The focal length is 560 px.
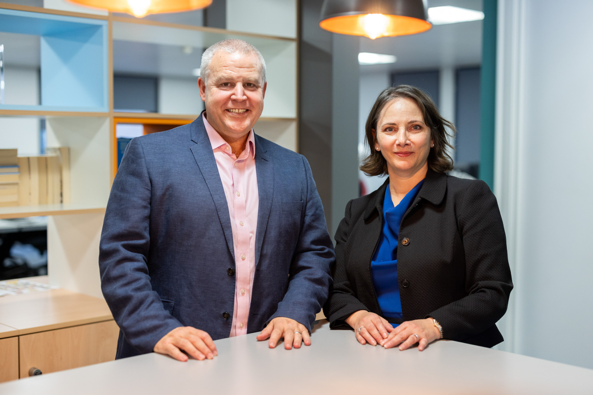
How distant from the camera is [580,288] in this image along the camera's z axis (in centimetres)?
278

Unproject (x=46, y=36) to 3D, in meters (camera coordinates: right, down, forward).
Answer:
(-1.36, -0.88, 3.04)

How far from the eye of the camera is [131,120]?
3.01m

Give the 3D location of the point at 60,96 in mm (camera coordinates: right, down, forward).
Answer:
(-1270, -546, 3010)

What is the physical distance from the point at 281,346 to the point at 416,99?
35.0 inches

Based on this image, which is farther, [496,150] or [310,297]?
[496,150]

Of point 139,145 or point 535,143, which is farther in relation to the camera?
point 535,143

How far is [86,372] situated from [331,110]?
249 cm

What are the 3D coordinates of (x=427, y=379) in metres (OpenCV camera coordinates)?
(0.29, 0.41, 1.25)

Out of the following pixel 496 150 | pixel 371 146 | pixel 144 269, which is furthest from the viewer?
pixel 496 150

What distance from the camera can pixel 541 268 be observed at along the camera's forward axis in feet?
9.61

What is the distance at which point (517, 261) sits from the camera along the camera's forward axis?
3.02 m

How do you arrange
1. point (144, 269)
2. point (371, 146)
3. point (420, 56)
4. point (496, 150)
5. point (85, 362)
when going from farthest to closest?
point (420, 56) > point (496, 150) > point (85, 362) > point (371, 146) > point (144, 269)

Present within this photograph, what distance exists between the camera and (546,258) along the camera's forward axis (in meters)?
2.91

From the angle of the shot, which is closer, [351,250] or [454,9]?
[351,250]

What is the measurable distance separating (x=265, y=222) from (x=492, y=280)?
0.69 meters

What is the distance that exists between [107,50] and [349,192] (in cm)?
165

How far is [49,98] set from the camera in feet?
10.0

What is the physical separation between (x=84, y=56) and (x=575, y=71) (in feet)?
8.18

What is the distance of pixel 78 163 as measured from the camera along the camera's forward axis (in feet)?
10.0

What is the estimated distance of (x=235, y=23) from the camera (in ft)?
12.3

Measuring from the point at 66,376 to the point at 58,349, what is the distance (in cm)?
142

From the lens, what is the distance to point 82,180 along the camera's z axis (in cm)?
304
